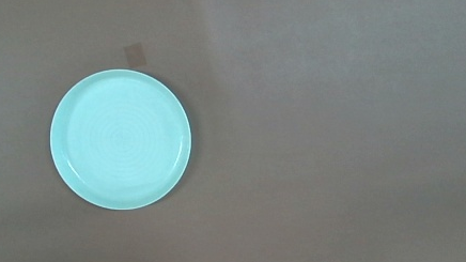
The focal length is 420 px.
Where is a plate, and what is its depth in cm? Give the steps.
Location: (121, 132)
Edges: (50, 139), (190, 139)
Size in the image = 190 - 50 = 140 px
True size ≈ 18.8 cm
Depth = focal length · true size / size in the image = 420 · 18.8 / 140 = 56.4 cm
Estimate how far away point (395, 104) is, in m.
0.565
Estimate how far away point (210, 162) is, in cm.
57.1
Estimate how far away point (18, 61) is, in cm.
54.6
